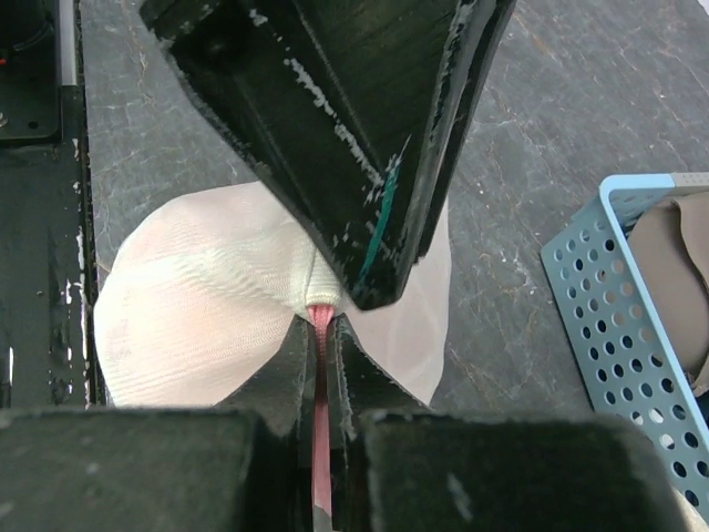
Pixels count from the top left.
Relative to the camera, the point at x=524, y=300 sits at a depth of 36.3 cm.
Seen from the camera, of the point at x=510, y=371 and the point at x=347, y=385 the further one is the point at x=510, y=371.
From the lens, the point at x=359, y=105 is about 9.7 cm away.
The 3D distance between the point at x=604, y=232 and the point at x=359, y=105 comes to 26.9 cm.
